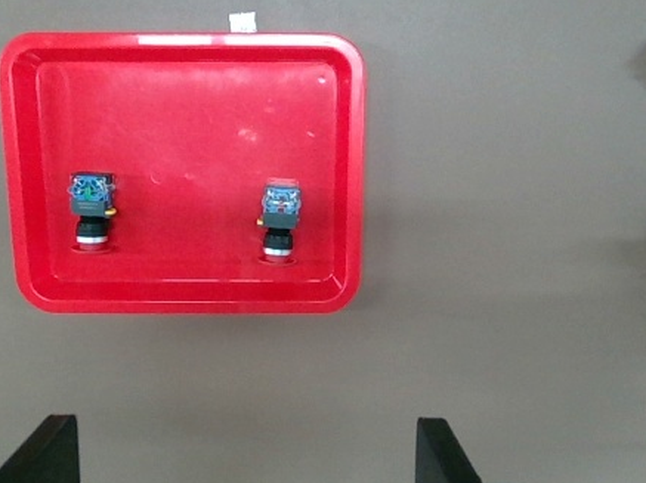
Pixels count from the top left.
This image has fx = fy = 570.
Vertically, in the gripper's view, how far is the red tray at (194, 118) from the jaws' center line?
up 4.7 in
Tell me the sideways distance I'd have to cover to line up with the red tray at (194, 118).
left 3.0 in
Along the tool's pointing axis, how far past the tip is the red tray at (194, 118)?
15.5 in
